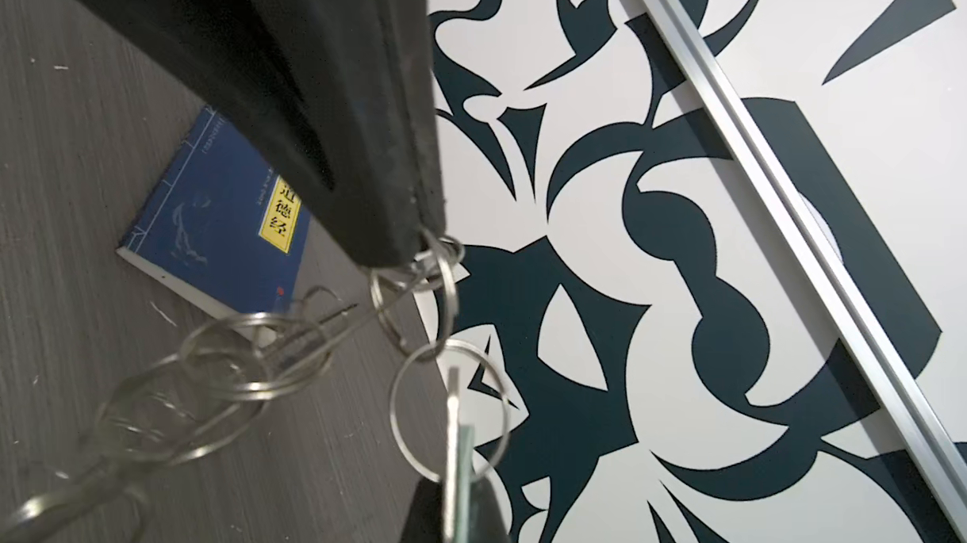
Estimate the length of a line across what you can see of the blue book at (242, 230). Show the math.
Real size ≈ 12.8 cm
Endpoints: (160, 180), (298, 265)
Size in the image = sqrt((298 - 160)^2 + (265 - 180)^2) = 162 px
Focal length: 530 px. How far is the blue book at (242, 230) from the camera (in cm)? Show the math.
Distance from the camera = focal length * real size / size in the image = 530 * 12.8 / 162 = 41.9 cm
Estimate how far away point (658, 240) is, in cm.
58.2
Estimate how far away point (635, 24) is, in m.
0.613
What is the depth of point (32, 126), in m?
0.354
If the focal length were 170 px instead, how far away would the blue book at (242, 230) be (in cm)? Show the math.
Distance from the camera = focal length * real size / size in the image = 170 * 12.8 / 162 = 13.4 cm
